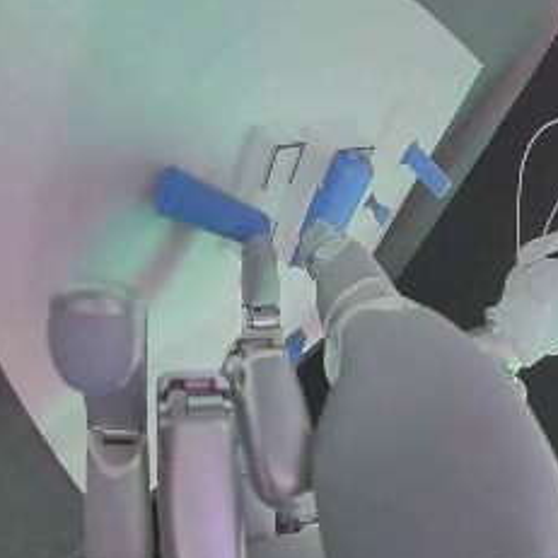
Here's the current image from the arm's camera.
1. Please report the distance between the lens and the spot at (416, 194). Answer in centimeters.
41.5
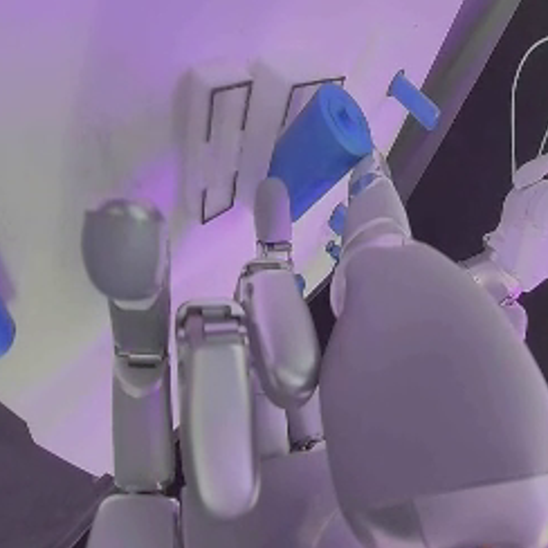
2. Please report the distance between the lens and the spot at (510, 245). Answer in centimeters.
25.0
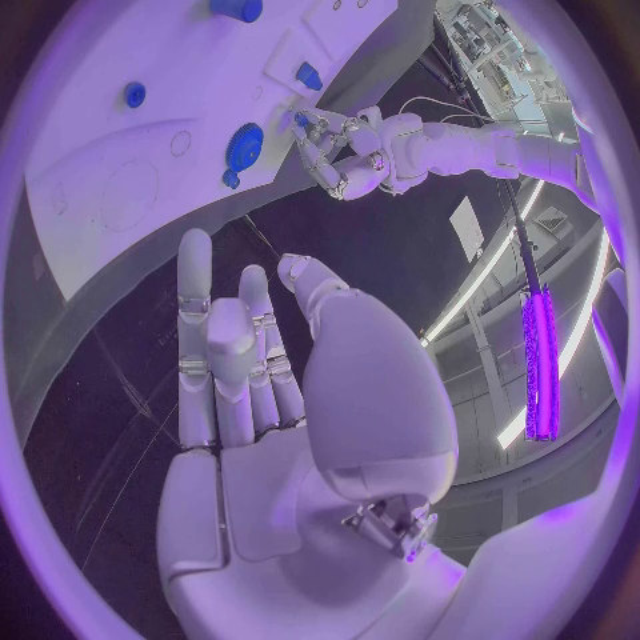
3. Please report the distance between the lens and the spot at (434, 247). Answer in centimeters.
91.8
